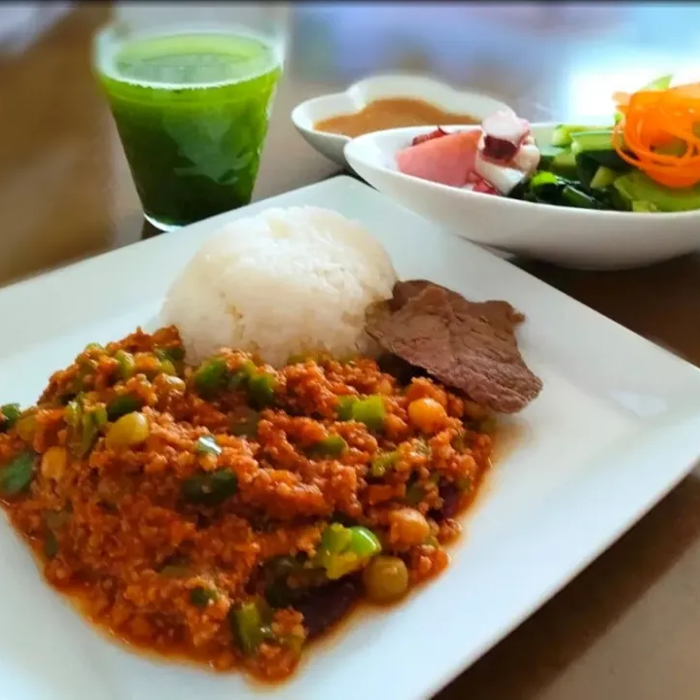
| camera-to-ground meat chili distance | 17.7 in |
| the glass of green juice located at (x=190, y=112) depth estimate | 23.2 in |
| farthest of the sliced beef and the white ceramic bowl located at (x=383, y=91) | the white ceramic bowl |
